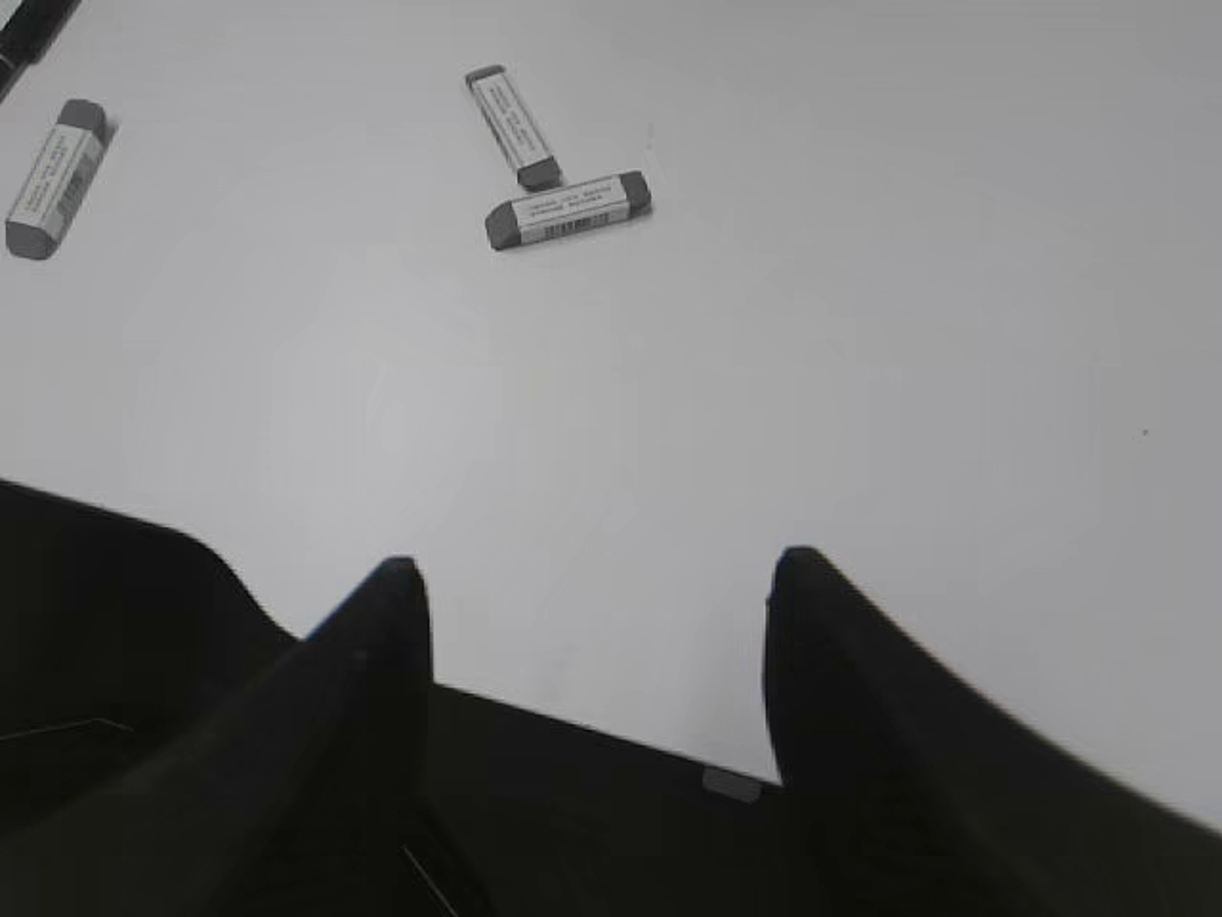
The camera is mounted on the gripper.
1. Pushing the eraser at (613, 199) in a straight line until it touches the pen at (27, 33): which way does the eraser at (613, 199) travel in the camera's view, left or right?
left
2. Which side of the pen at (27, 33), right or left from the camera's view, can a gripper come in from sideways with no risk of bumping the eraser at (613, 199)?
left
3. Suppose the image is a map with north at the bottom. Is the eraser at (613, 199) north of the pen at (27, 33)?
yes
